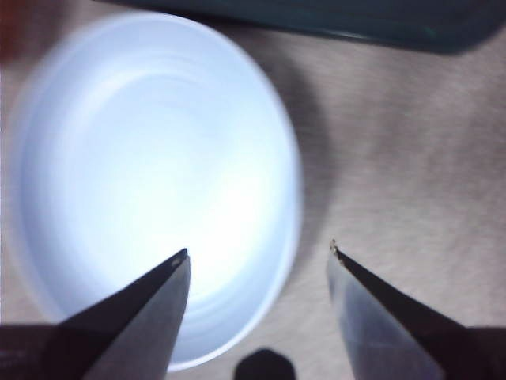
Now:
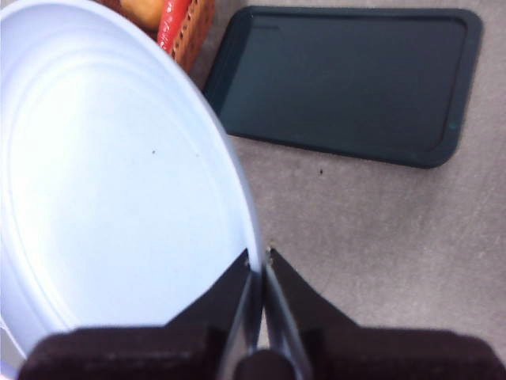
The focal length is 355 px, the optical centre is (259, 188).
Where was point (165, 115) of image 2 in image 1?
out of view
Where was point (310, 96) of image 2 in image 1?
out of view
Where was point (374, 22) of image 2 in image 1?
out of view
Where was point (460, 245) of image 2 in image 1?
[494, 200]
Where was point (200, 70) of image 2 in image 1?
out of view
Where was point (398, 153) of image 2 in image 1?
[401, 29]
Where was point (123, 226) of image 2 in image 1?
out of view
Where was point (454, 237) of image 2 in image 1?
[485, 185]
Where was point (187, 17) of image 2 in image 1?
out of view
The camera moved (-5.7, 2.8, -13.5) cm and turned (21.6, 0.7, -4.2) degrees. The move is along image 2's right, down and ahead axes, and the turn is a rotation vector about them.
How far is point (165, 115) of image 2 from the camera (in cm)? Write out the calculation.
Same point in image 1: out of view, so can't triangulate
Depth ≈ 14.5 cm
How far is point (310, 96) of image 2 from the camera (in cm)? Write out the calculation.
Same point in image 1: out of view, so can't triangulate
Depth ≈ 36.7 cm
